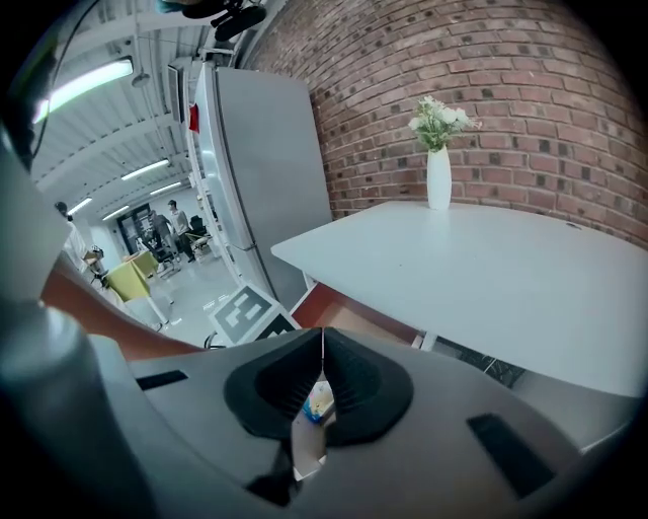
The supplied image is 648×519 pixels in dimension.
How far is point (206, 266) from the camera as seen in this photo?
2932mm

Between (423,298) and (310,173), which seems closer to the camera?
(423,298)

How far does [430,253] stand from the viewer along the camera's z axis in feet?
0.64

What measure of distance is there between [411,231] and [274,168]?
2.033ft

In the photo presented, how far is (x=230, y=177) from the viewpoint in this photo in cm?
49.8

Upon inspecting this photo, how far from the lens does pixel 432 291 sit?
0.434ft

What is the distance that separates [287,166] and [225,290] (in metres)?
1.98

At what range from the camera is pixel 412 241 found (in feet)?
0.80

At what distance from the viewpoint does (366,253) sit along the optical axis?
0.23m

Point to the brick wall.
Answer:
(507, 82)

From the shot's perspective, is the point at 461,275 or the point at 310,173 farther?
the point at 310,173

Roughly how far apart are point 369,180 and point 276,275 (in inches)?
25.88

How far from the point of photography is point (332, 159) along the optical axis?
2.655ft

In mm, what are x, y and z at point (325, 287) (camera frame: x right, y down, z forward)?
(3, 92, 429)

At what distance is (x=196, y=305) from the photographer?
171.6 centimetres

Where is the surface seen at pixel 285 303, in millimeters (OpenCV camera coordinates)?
(-214, 263, 793)

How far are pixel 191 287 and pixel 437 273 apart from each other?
3.29 metres

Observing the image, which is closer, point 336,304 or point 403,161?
point 336,304
